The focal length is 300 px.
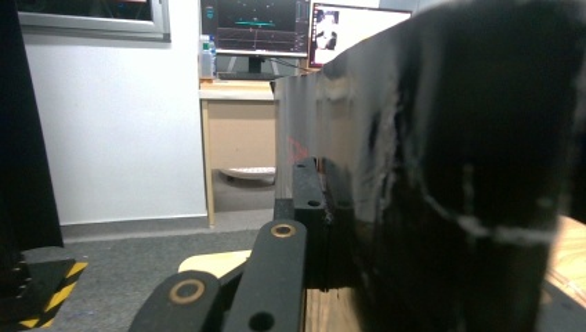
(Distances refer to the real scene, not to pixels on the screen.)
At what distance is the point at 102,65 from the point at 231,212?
0.954m

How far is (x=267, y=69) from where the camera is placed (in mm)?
1821

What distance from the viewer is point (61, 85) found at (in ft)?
3.952

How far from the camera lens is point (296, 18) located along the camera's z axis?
66.22 inches

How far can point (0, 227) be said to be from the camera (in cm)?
100.7

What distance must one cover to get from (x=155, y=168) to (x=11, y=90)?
1.874 feet

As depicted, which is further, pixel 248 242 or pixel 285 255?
pixel 248 242

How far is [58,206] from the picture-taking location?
1380 millimetres

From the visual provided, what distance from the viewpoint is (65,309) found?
1064mm

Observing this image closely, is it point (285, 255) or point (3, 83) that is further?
point (3, 83)

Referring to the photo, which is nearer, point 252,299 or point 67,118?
point 252,299

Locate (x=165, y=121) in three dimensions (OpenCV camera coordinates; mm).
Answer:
(-579, -204, 1349)

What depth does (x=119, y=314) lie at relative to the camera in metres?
1.057

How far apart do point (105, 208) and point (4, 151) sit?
0.468 metres

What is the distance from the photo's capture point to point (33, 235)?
46.22 inches

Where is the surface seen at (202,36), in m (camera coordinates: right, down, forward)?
(-0.404, -0.575, 1.326)

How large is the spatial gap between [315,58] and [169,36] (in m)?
0.836
